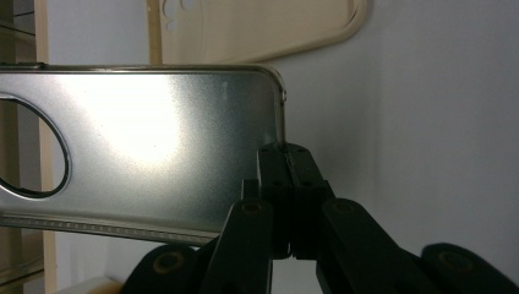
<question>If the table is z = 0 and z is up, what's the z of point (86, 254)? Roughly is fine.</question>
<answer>Its height is 0 cm.</answer>
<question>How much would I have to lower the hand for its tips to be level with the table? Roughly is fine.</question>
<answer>The drop is 5 cm.</answer>
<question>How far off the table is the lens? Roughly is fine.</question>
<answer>It's 15 cm up.</answer>
